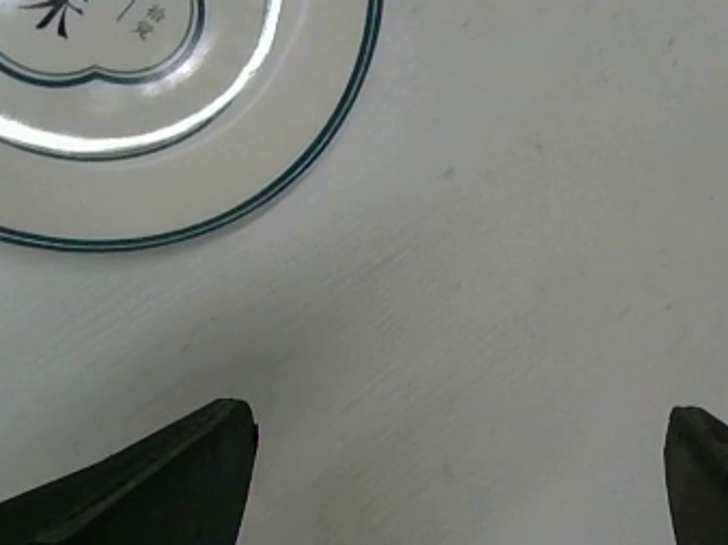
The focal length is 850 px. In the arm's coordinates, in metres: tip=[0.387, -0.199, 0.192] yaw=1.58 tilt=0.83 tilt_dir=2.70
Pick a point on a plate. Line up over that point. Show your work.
Plate: pixel (102, 9)
Spot straight below the gripper: (265, 302)
Error right in the picture ≈ -0.049 m
Error up in the picture ≈ 0.098 m
Picture right, in the arm's axes = (cos(yaw), sin(yaw)) = (cos(1.58), sin(1.58)) = (-0.009, 1.000)
Picture up, in the arm's axes = (-sin(yaw), cos(yaw)) = (-1.000, -0.009)
Move = error right · picture right + error up · picture up = -0.049 · (-0.009, 1.000) + 0.098 · (-1.000, -0.009) = (-0.098, -0.050) m
Goal = tip + move = (0.387, -0.199) + (-0.098, -0.050) = (0.289, -0.249) m
Length of the move = √((-0.098)² + (-0.050)²) = 0.110 m
Lined up before moving (within 0.02 m)? 0.110 ≥ 0.02, so no
